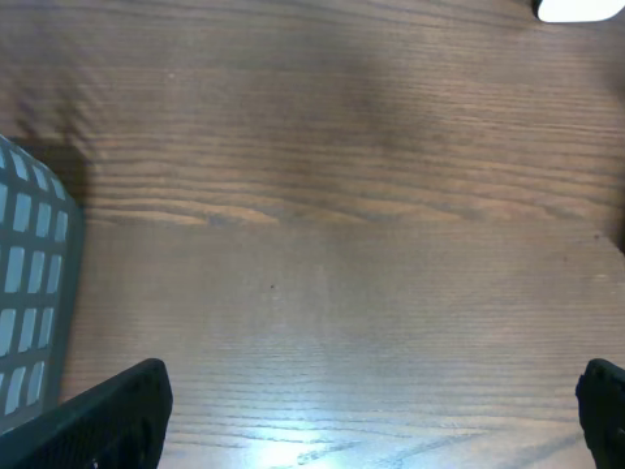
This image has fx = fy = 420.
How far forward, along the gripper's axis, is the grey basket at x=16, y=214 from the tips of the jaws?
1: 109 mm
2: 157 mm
2

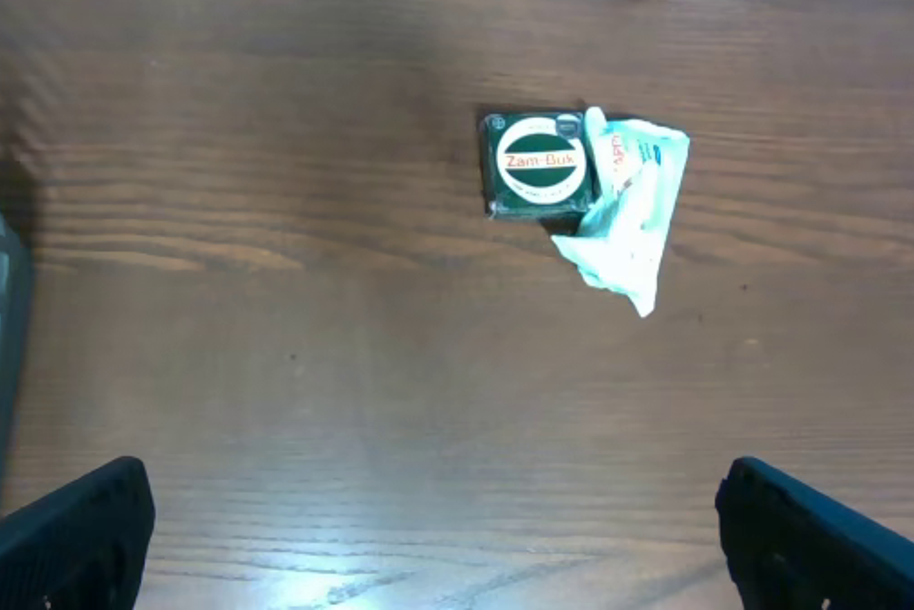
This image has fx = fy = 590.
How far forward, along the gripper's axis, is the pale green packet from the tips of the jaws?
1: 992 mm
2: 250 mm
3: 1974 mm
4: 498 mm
2

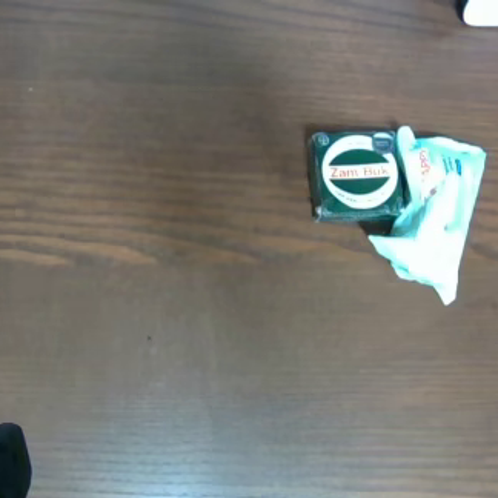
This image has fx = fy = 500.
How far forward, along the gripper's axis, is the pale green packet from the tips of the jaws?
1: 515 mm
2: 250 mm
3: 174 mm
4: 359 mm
2

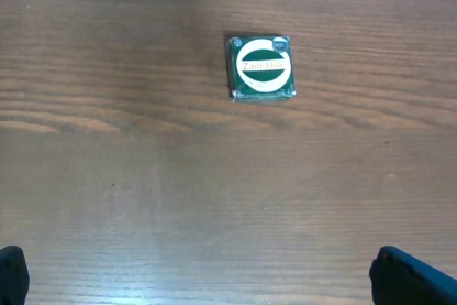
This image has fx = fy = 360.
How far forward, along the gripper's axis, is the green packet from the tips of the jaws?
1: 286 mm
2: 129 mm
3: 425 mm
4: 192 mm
1

